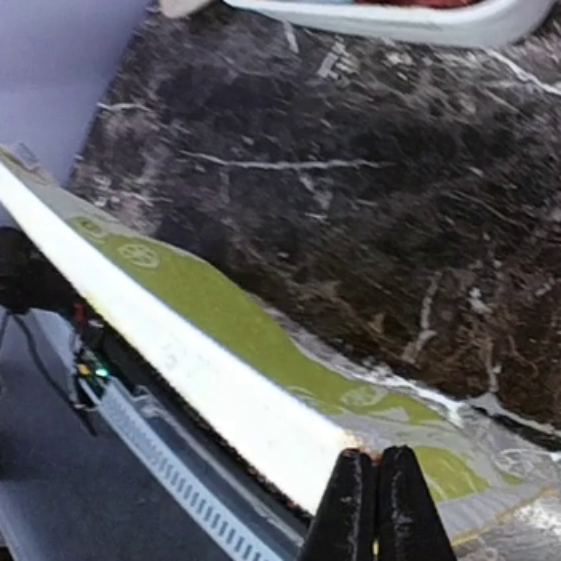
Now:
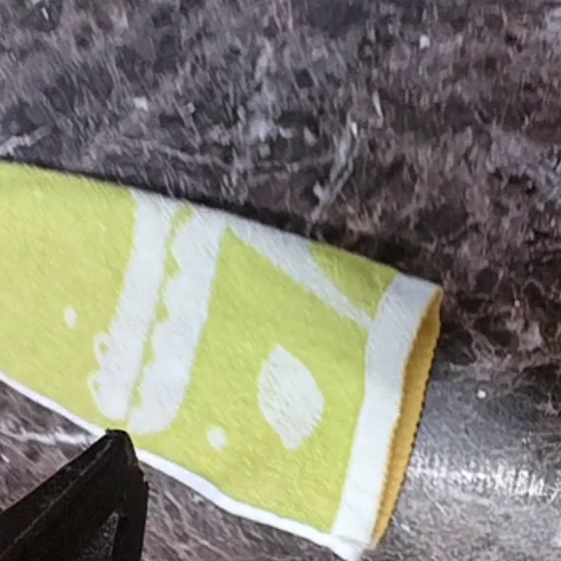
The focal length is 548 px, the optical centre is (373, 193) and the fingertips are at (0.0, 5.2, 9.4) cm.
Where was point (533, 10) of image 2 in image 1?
out of view
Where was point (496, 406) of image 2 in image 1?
out of view
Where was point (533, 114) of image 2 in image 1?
out of view
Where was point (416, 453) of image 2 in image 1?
out of view
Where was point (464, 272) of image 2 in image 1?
out of view
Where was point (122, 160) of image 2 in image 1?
[453, 204]
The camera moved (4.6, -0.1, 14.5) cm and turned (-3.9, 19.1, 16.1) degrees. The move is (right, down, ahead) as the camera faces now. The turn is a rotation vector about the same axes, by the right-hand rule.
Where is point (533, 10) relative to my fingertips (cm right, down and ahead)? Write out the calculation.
Same point in image 1: out of view, so can't triangulate
Estimated depth ~ 20.0 cm
Right of the camera ~ 6.2 cm
Down from the camera ~ -7.1 cm
From the fingertips = (right, down, depth) - fingertips = (6.2, -7.1, 20.0) - (0.0, 5.2, 9.4) = (6.2, -12.3, 10.6) cm
Between the fingers? no
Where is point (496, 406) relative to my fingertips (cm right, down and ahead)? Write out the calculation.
Same point in image 1: out of view, so can't triangulate
Estimated depth ~ 18.7 cm
Right of the camera ~ 4.5 cm
Down from the camera ~ 7.8 cm
From the fingertips = (right, down, depth) - fingertips = (4.5, 7.8, 18.7) - (0.0, 5.2, 9.4) = (4.5, 2.6, 9.3) cm
Between the fingers? no
